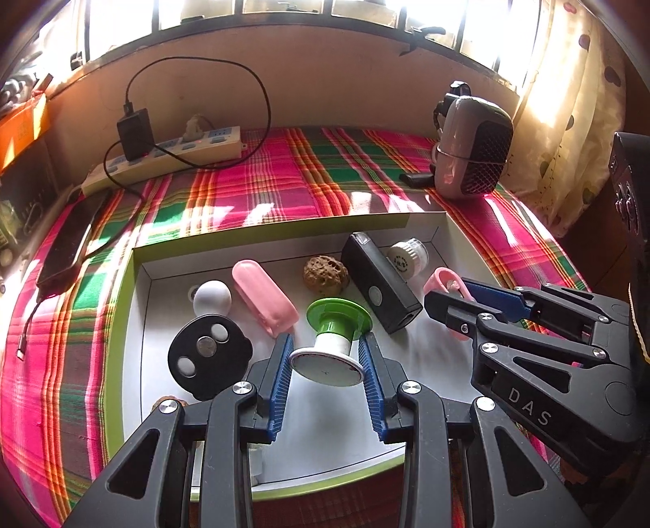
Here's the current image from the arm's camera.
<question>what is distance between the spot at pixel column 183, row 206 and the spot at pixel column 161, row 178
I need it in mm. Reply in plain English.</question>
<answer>The distance separating the spot at pixel column 183, row 206 and the spot at pixel column 161, row 178 is roughly 98mm.</answer>
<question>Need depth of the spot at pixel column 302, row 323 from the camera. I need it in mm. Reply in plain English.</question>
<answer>The spot at pixel column 302, row 323 is at a depth of 152mm.</answer>
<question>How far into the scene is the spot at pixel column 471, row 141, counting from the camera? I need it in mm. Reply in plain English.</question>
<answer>The z-distance from the camera to the spot at pixel column 471, row 141 is 202mm.</answer>
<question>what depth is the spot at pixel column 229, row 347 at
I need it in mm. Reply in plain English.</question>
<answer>The distance from the camera to the spot at pixel column 229, row 347 is 121mm.</answer>
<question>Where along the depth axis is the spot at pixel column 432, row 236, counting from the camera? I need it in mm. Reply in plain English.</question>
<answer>The z-distance from the camera to the spot at pixel column 432, row 236 is 205mm.</answer>
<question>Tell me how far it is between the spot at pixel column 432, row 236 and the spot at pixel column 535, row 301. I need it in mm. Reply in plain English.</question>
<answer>The estimated distance from the spot at pixel column 535, row 301 to the spot at pixel column 432, row 236 is 110mm.</answer>
